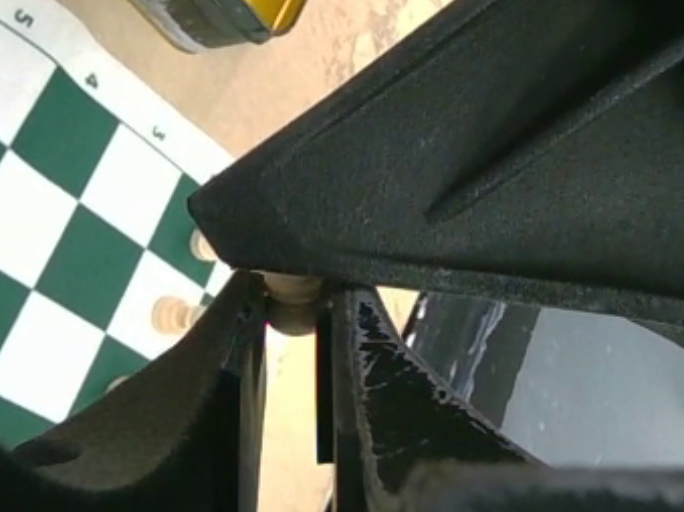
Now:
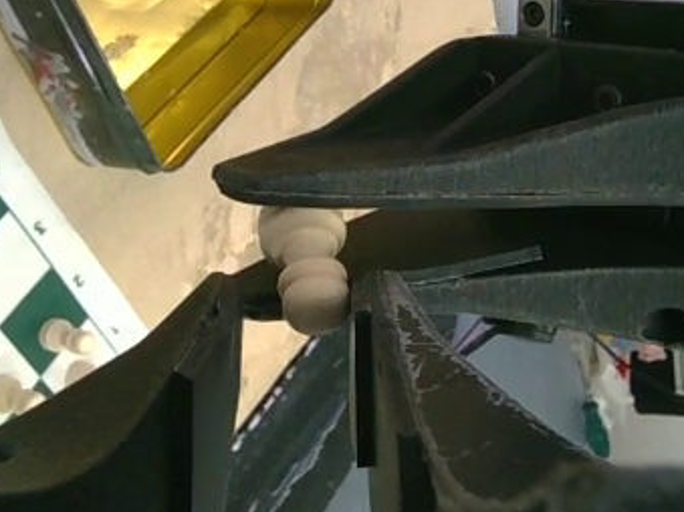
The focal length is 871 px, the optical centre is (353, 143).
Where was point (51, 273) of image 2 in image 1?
[184, 178]
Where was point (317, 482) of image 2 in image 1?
[511, 329]
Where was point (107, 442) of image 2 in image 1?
on the gripper
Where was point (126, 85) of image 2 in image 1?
out of view
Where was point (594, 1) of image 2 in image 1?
moved
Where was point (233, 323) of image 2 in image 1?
on the gripper
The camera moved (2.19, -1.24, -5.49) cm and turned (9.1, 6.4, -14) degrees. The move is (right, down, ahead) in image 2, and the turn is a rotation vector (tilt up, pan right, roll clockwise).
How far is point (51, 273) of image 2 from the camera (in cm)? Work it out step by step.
In image 1: (184, 178)
Lens distortion: small
With the camera's turn undone = (184, 178) rotated by (-9.1, -6.4, 14) degrees = (57, 264)
Shift in y = 264 - 273 = -9 px, too small to triangulate
Depth ≈ 41.1 cm
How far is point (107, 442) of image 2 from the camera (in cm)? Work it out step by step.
In image 1: it moves with the camera, so can't triangulate
Depth ≈ 7.5 cm
